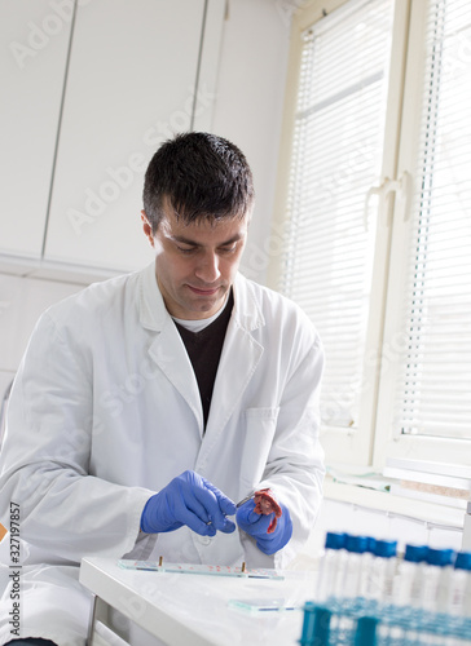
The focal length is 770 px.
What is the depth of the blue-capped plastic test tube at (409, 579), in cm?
65.3
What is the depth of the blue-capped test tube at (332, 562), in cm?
69.2
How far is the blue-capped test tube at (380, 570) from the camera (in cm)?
68.0
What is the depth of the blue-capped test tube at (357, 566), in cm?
68.3
